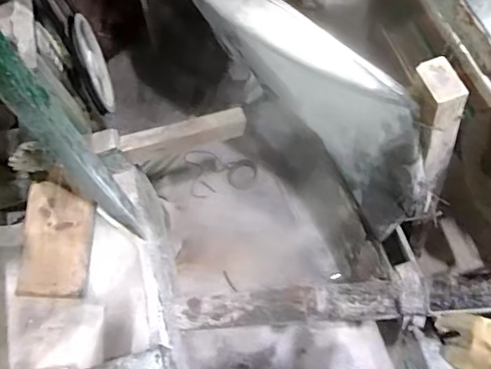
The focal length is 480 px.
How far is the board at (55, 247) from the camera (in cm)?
91.6
